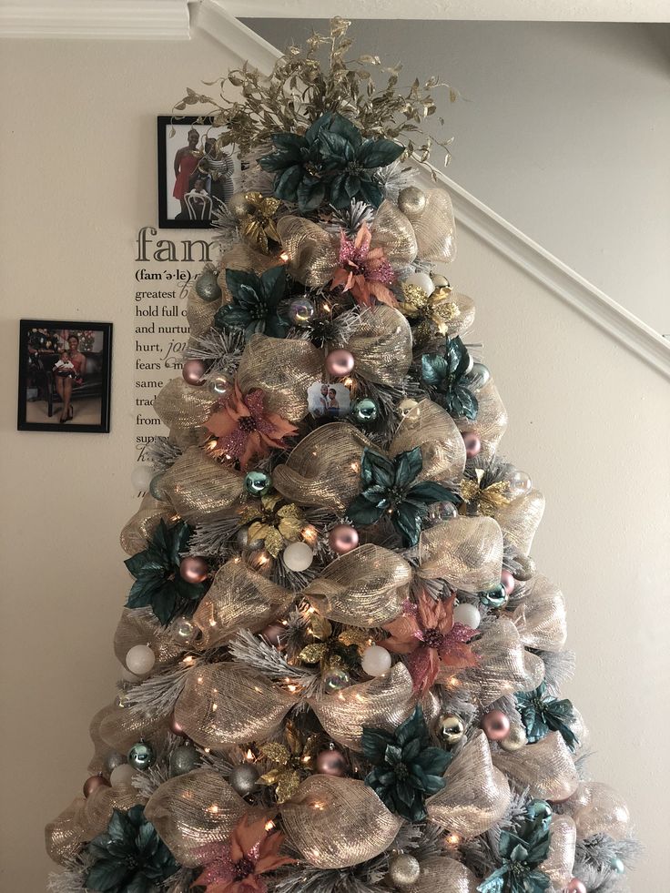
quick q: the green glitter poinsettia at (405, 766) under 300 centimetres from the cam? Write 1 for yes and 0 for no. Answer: 1
